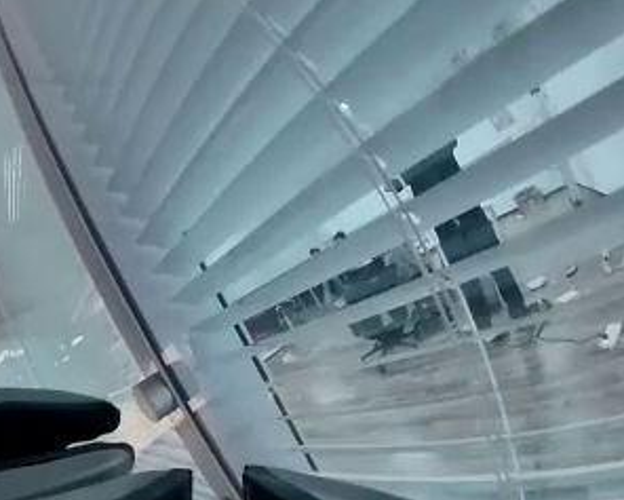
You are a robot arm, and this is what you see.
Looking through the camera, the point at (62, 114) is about 183 mm away.
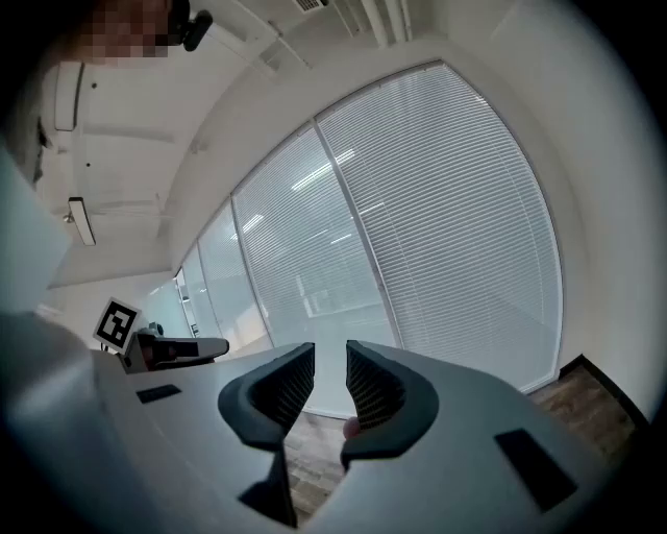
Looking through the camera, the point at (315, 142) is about 948 mm away.
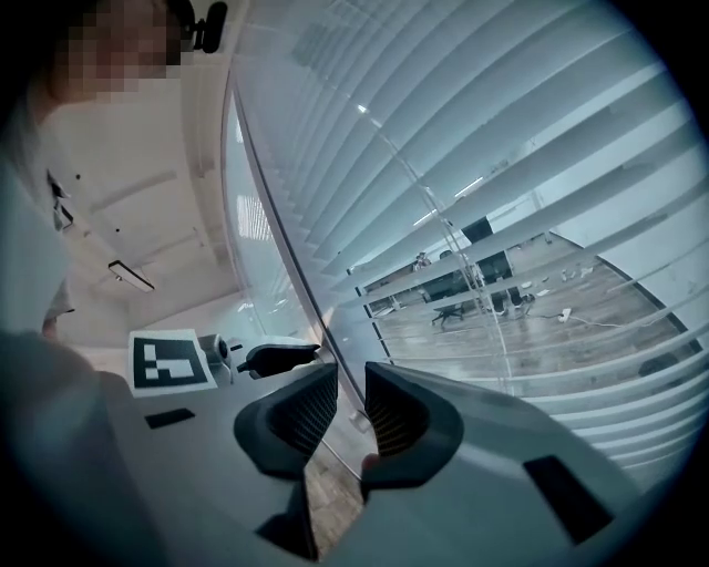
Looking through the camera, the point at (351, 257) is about 170 mm away.
